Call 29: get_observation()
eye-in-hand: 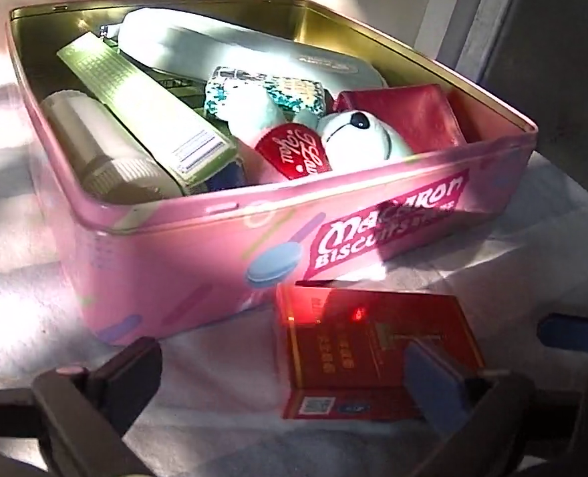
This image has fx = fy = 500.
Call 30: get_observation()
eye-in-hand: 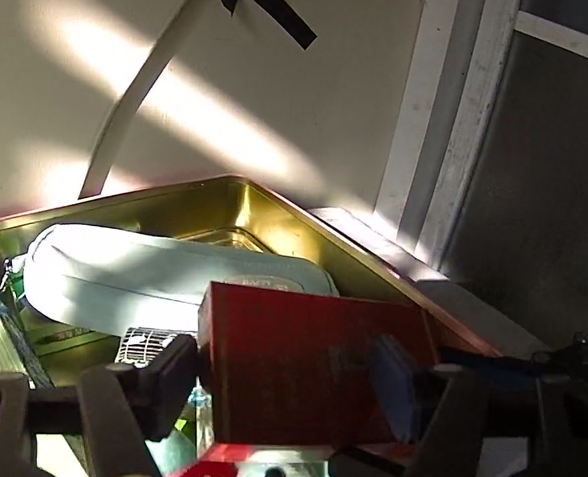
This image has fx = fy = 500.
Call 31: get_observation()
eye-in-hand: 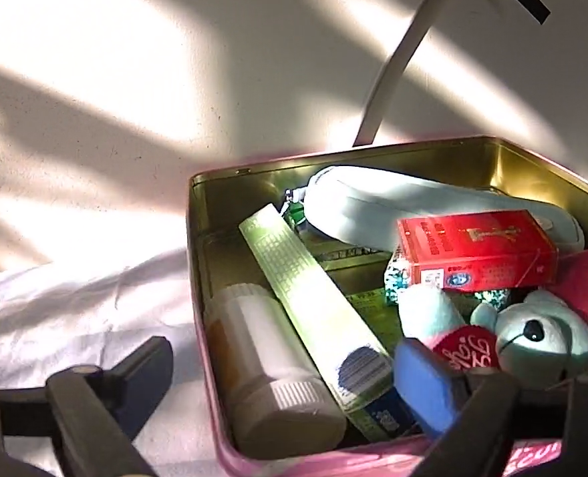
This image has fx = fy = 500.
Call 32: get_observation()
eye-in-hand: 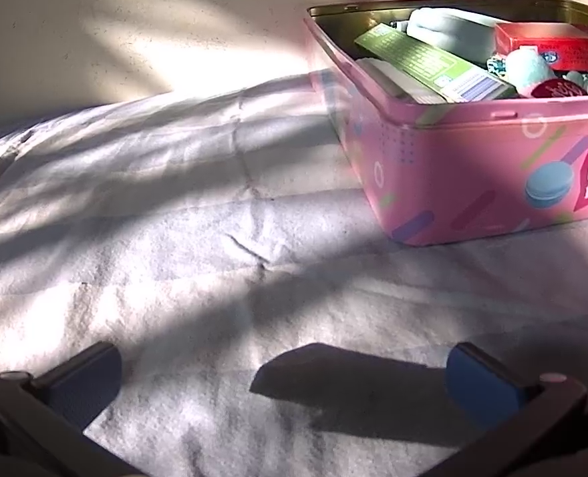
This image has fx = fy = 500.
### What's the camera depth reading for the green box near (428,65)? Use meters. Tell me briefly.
Somewhere near 0.308 meters.

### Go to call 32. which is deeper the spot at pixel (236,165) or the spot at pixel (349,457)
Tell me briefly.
Farther: the spot at pixel (236,165)

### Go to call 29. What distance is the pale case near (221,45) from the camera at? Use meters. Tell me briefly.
0.353 meters.

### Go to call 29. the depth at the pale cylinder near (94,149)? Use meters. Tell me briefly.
Looks like 0.218 meters.

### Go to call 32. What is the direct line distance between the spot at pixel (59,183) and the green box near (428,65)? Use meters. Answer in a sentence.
They're about 0.275 meters apart.

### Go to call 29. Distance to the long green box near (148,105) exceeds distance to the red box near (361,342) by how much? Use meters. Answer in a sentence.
It's 0.059 meters farther away.

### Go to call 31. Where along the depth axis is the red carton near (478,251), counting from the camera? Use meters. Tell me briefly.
0.273 meters, roughly.

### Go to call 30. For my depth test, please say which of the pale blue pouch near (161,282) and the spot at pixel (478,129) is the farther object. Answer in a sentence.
The spot at pixel (478,129) is the farther one.

